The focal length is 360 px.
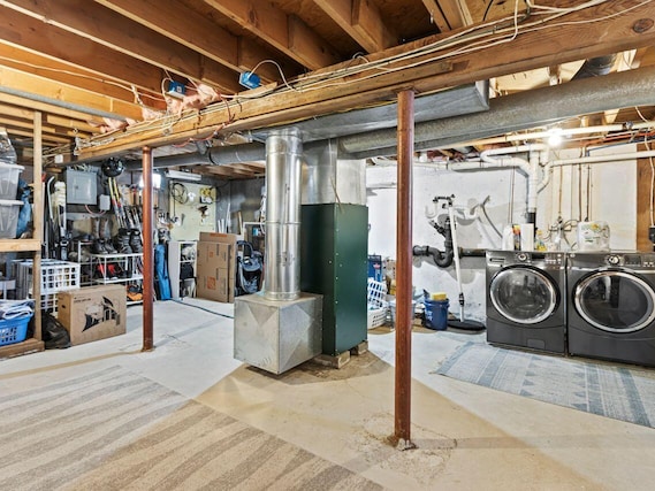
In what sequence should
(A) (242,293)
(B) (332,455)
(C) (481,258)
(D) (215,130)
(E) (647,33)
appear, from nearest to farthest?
1. (E) (647,33)
2. (B) (332,455)
3. (D) (215,130)
4. (C) (481,258)
5. (A) (242,293)

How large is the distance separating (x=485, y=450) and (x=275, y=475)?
3.79 ft

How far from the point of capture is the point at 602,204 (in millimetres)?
4194

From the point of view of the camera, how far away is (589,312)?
339cm

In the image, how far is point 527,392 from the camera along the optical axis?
8.93 feet

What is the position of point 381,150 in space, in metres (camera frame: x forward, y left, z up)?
(3.45, -0.52, 0.91)

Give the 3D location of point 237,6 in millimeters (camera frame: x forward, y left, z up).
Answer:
(1894, 467, 1247)

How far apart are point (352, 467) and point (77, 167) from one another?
565cm

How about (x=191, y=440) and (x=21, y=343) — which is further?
(x=21, y=343)

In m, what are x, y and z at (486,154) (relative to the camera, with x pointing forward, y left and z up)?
(4.52, -1.99, 1.14)

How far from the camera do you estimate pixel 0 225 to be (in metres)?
3.56

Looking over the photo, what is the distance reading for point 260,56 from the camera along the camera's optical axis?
2.56m

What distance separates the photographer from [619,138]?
3.99 m

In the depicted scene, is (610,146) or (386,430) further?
(610,146)

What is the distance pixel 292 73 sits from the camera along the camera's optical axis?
2.78 metres

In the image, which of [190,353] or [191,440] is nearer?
[191,440]

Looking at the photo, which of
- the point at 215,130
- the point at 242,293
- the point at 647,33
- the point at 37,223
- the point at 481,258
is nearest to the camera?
the point at 647,33

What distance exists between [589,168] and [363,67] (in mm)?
3515

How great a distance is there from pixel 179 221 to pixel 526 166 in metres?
5.78

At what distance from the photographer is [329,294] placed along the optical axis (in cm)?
321

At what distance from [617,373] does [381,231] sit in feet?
10.8

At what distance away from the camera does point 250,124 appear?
2902 millimetres

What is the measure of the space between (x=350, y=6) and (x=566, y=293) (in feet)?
10.5
